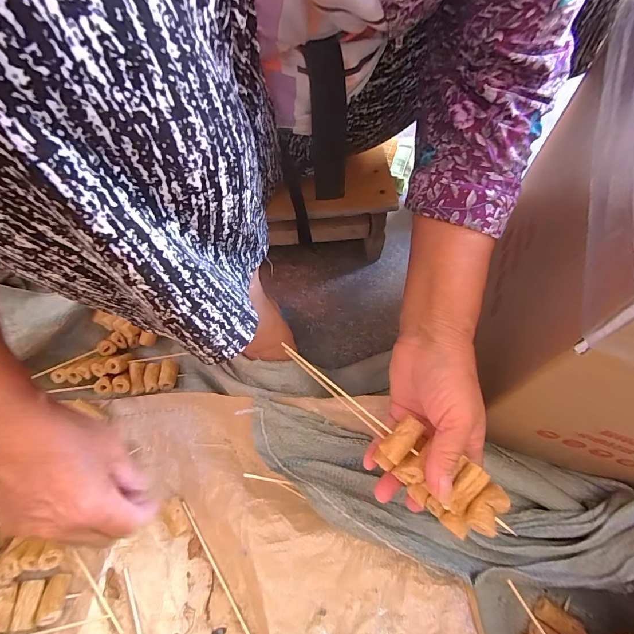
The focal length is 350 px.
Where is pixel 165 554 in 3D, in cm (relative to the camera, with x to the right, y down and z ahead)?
(-16.1, 25.3, 36.6)

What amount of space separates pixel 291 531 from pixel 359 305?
30.8cm

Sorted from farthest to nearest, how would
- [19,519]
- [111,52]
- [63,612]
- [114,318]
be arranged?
[114,318] → [63,612] → [19,519] → [111,52]

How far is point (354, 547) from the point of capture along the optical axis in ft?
1.15

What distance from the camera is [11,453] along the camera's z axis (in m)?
0.23

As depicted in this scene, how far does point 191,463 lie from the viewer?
0.39 m

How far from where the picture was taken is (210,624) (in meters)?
0.33

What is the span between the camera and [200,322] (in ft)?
0.56

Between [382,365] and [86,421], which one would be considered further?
[382,365]

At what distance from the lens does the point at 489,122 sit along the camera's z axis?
0.24 meters

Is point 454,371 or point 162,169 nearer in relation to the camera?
point 162,169

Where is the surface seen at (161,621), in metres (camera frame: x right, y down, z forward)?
(-0.153, 0.300, 0.337)

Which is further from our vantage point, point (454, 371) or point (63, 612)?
point (63, 612)

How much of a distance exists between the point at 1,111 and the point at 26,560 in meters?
0.40

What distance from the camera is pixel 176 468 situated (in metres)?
0.41

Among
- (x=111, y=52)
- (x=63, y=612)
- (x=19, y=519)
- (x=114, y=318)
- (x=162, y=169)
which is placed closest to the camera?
(x=111, y=52)

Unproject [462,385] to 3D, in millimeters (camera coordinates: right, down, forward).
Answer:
(102, 48, 238)

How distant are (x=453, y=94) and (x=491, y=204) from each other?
3.34 inches

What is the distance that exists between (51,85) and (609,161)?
0.31 meters

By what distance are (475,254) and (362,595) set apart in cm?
34.5

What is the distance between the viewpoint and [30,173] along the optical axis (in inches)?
4.14

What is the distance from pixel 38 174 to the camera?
4.14 inches

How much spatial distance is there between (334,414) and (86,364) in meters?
0.31
